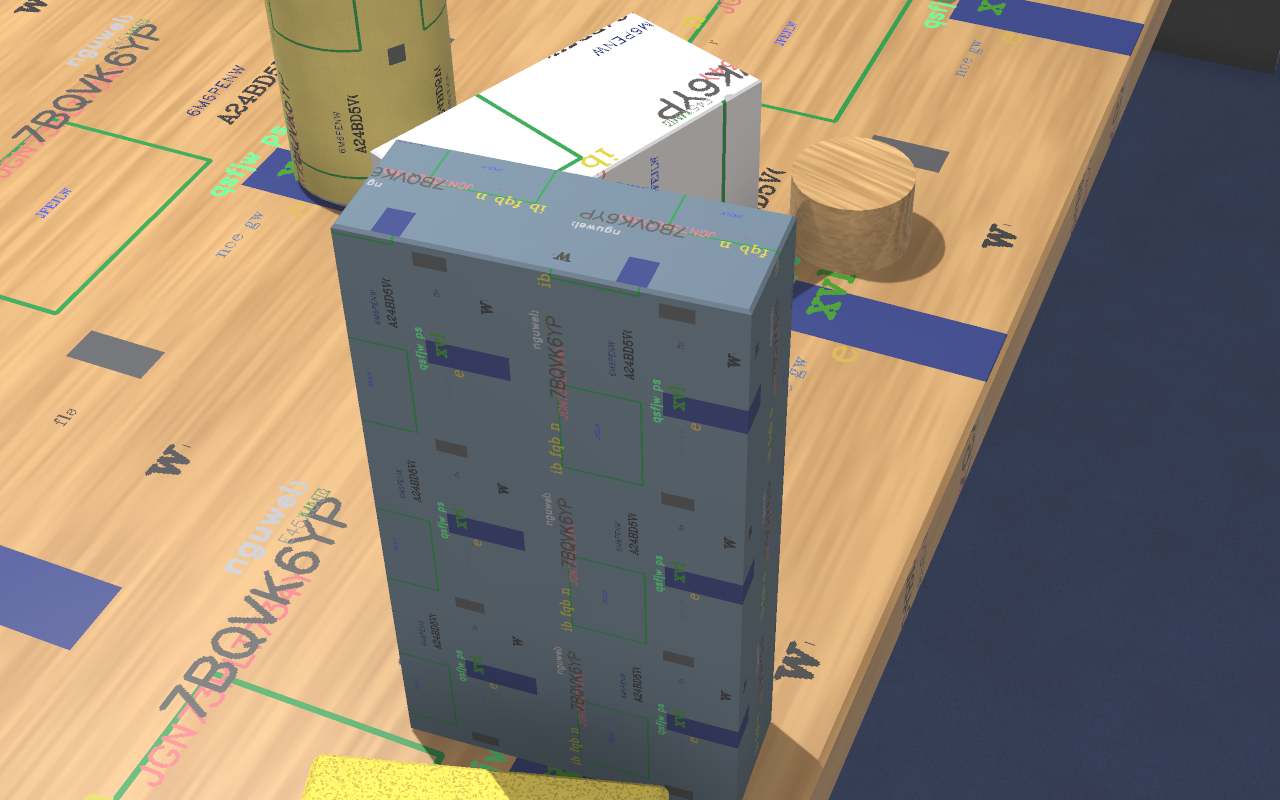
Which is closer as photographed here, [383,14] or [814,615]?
[814,615]

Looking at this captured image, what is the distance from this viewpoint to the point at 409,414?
0.452 metres

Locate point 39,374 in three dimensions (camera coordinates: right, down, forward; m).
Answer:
(-0.210, -0.009, 0.658)

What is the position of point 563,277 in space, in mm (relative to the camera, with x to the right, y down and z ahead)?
(-16, -26, 405)

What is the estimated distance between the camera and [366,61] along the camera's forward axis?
67.6 centimetres

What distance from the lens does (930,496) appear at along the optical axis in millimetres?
608

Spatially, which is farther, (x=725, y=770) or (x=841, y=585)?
(x=841, y=585)

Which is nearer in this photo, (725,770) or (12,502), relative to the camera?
(725,770)

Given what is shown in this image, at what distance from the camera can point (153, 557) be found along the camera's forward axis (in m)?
0.594

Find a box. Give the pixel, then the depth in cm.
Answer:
[575, 459], 44.3 cm

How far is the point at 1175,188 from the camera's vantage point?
1.862 m

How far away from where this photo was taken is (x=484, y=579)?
48.5 cm

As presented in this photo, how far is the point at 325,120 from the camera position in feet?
2.280

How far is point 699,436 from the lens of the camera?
42.4 centimetres

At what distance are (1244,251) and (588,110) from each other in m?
1.290

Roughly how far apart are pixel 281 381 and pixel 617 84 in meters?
0.156

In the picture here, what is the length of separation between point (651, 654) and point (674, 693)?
15 mm

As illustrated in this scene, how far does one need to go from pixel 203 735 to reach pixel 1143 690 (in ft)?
3.304
